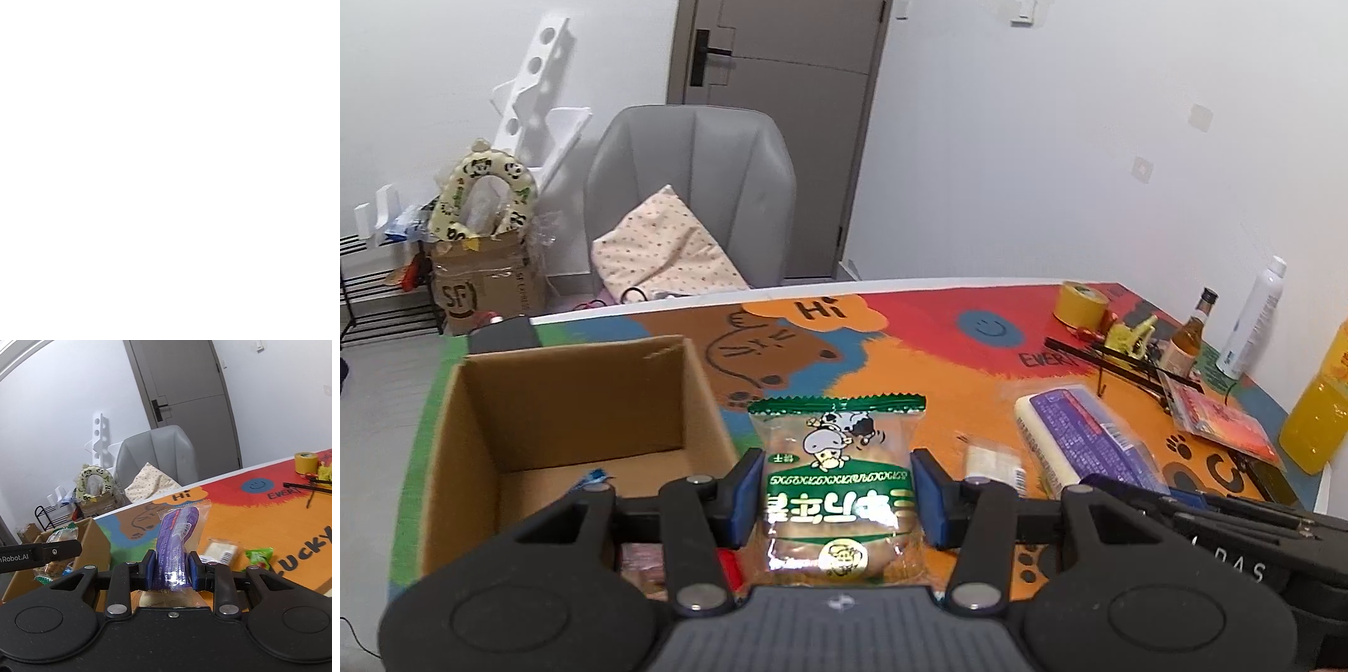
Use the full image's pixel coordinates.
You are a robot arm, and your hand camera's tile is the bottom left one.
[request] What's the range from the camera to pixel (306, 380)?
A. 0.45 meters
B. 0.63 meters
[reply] B
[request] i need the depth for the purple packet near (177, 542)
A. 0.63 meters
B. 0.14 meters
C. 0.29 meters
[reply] B
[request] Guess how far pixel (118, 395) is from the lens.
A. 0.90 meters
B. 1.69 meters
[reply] B
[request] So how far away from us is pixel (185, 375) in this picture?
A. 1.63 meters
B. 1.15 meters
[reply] A
